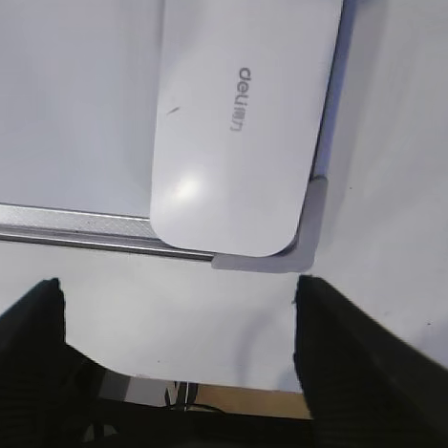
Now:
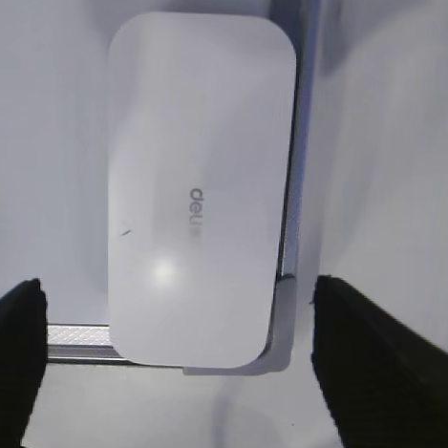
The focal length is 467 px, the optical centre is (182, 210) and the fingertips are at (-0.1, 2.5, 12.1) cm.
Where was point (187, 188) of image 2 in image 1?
[236, 67]
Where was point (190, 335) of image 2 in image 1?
[225, 220]
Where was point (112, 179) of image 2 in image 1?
[163, 55]
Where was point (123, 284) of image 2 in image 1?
[167, 162]
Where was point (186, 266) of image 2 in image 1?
[227, 151]
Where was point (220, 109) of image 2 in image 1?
out of view
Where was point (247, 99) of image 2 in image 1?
out of view
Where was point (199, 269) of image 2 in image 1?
[239, 153]
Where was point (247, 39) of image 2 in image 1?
out of view
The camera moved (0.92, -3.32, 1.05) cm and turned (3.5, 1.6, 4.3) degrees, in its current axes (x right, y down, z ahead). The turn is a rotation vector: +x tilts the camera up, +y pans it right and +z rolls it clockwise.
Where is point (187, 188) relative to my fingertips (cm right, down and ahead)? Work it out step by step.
Match in image 1: (236, 67)
Lens distortion: small
Without the rotation = (236, 67) rotated by (-3.5, -1.6, -4.3) degrees = (212, 95)
Parallax in y = 95 − 188 = -93 px
Pixels from centre = 95 − 210 = -115 px
Depth = (focal length × move down − pixels from centre × move ahead) ÷ parallax = (467 × (-3.32) − (-115) × 1.05) ÷ (-93) = (-1550.44 − (-120.75)) ÷ (-93) = -1429.69 ÷ (-93) = 15.4 cm
Right of the camera = (x − centre x) × depth ÷ focal length = (187 − 182) × 15.4 ÷ 467 = 0.2 cm
Down from the camera = (y − centre y) × depth ÷ focal length = (188 − 210) × 15.4 ÷ 467 = -0.7 cm
From the fingertips = (right, down, depth) − fingertips = (0.2, -0.7, 15.4) − (-0.1, 2.5, 12.1) = (0.3, -3.2, 3.3) cm
Would the fingertips close on that exact spot? no
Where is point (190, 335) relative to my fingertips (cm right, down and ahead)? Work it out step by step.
Match in image 1: (225, 220)
Lens distortion: small
Without the rotation = (225, 220) rotated by (-3.5, -1.6, -4.3) degrees = (214, 246)
Parallax in y = 246 − 335 = -89 px
Pixels from centre = 246 − 210 = 36 px
Depth = (focal length × move down − pixels from centre × move ahead) ÷ parallax = (467 × (-3.32) − 36 × 1.05) ÷ (-89) = (-1550.44 − 37.8) ÷ (-89) = -1588.24 ÷ (-89) = 17.8 cm
Right of the camera = (x − centre x) × depth ÷ focal length = (190 − 182) × 17.8 ÷ 467 = 0.3 cm
Down from the camera = (y − centre y) × depth ÷ focal length = (335 − 210) × 17.8 ÷ 467 = 4.8 cm
From the fingertips = (right, down, depth) − fingertips = (0.3, 4.8, 17.8) − (-0.1, 2.5, 12.1) = (0.4, 2.3, 5.7) cm
Would the fingertips close on that exact spot? no
